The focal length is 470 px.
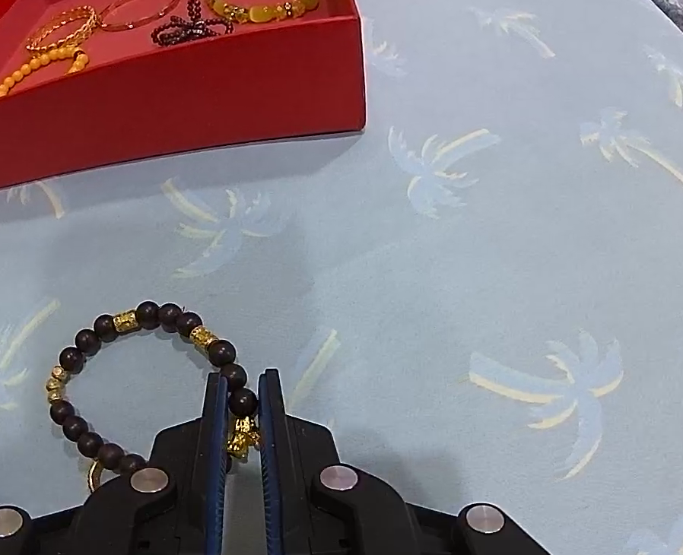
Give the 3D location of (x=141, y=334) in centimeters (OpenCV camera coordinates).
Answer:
(-6.4, 1.9, 14.0)

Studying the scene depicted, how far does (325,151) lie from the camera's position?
0.175 meters

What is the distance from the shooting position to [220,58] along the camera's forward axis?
0.142m

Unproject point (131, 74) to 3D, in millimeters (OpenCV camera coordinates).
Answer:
(-70, -71, 140)

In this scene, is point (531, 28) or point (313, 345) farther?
point (531, 28)

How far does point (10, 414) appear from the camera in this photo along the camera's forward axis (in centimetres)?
12.6

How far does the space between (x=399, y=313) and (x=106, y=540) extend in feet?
0.337

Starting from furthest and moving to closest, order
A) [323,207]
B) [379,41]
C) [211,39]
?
[379,41]
[323,207]
[211,39]

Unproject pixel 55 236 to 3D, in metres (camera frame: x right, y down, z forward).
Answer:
(-0.113, -0.016, 0.163)

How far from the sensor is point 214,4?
0.241 meters

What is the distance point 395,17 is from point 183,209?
15.7 centimetres

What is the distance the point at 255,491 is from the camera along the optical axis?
0.116m

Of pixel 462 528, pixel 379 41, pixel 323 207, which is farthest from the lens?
pixel 379 41

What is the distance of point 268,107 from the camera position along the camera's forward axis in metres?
0.164

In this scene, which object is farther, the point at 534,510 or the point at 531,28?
the point at 531,28

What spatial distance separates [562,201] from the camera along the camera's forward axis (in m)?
0.159

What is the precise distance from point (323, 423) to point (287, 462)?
0.040m

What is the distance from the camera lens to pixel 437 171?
0.551ft

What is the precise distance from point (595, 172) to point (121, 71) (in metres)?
0.181

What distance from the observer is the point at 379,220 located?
0.158 m

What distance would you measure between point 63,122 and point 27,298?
71 mm

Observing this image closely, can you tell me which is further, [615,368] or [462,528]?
[615,368]

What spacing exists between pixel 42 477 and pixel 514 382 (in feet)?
0.478
